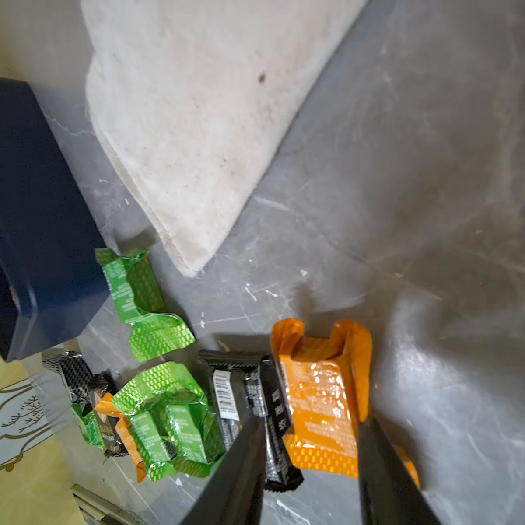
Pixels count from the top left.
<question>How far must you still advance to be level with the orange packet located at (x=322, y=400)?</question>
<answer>approximately 2.2 centimeters</answer>
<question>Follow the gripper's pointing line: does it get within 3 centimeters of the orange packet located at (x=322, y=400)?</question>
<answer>yes</answer>
